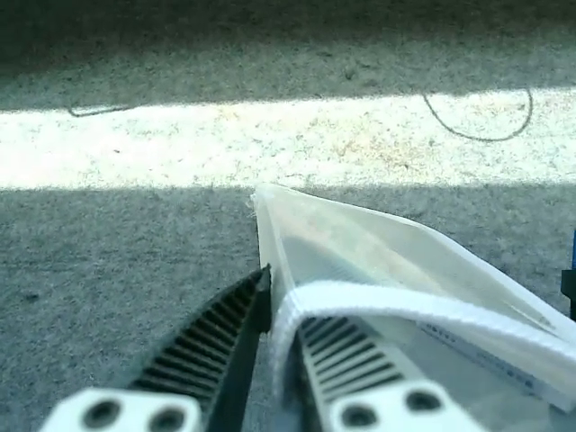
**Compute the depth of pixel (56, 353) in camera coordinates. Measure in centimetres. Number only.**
26.6

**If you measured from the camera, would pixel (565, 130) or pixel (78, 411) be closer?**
pixel (78, 411)

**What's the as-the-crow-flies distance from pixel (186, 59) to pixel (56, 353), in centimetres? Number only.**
25.5

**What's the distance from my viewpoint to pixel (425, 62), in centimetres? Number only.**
36.5

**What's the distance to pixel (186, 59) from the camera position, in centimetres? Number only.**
36.2

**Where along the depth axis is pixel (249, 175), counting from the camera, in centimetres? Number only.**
31.8

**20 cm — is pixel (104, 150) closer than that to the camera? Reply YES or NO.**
NO

